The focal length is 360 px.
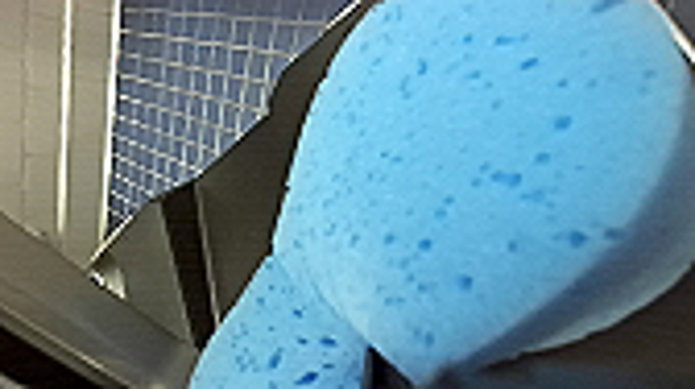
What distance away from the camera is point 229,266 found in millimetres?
371

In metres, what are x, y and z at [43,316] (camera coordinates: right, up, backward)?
(-0.138, -0.056, -0.168)

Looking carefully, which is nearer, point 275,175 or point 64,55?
point 275,175

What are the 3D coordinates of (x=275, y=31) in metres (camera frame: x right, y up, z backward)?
(-0.113, 0.302, -0.654)

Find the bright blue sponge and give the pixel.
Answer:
(486, 175)

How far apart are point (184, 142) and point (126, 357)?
2.377 feet

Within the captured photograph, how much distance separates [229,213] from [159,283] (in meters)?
0.11

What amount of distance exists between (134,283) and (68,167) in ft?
2.35

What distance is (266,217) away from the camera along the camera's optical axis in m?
0.34

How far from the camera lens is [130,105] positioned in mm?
935

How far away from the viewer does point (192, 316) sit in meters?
0.37

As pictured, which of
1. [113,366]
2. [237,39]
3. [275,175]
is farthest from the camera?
[237,39]

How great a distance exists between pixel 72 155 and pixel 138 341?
978mm

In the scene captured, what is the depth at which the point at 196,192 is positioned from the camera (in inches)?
17.31

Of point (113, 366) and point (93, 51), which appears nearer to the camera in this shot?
point (113, 366)

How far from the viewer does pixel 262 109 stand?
2.241 ft

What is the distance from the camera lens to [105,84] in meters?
0.96

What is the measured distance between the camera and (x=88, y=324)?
0.18 meters
